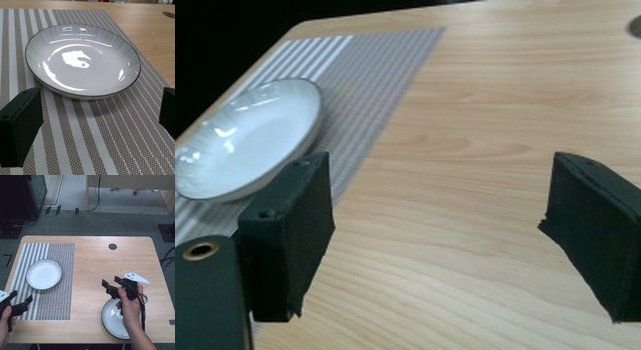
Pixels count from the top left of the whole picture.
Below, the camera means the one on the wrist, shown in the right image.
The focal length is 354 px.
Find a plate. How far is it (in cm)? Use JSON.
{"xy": [252, 140], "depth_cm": 42.1}
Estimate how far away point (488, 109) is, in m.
0.32
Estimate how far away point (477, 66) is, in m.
0.37
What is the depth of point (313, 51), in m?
0.54
